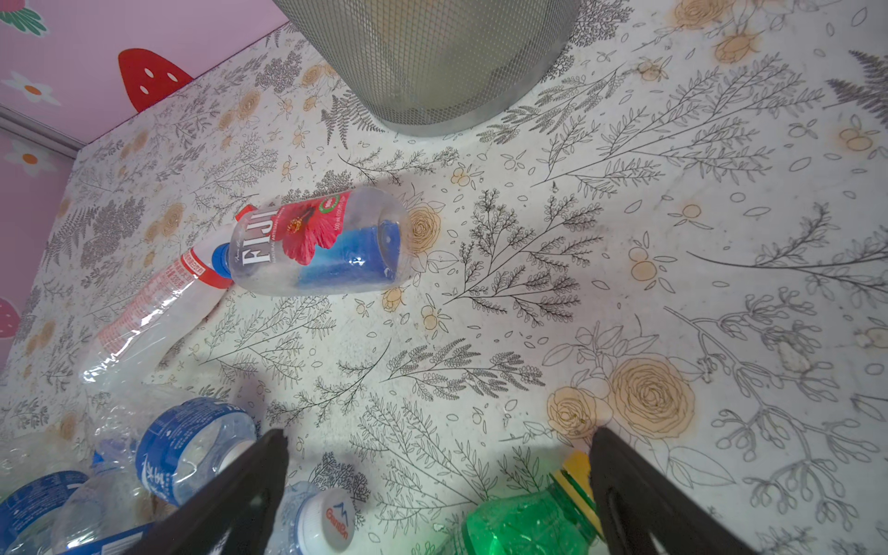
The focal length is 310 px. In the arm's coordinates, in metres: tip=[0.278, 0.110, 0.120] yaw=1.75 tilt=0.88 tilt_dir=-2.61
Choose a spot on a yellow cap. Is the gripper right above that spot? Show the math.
Yellow cap: pixel (571, 478)
Where the gripper would land: (509, 422)
Error right in the picture: about 0.033 m
Error up in the picture: about -0.021 m
Picture right, in the arm's axes = (cos(yaw), sin(yaw)) = (cos(1.75), sin(1.75)) = (-0.178, 0.984)
Picture up, in the arm's axes = (-sin(yaw), cos(yaw)) = (-0.984, -0.178)
Move = error right * picture right + error up * picture up = 0.033 * (-0.178, 0.984) + (-0.021) * (-0.984, -0.178) = (0.015, 0.036) m
Target = tip + move = (0.278, 0.110) + (0.015, 0.036) = (0.293, 0.146) m
Length of the move = sqrt(0.015^2 + 0.036^2) = 0.039 m
Lined up (within 0.02 m)? 0.039 >= 0.02, so no
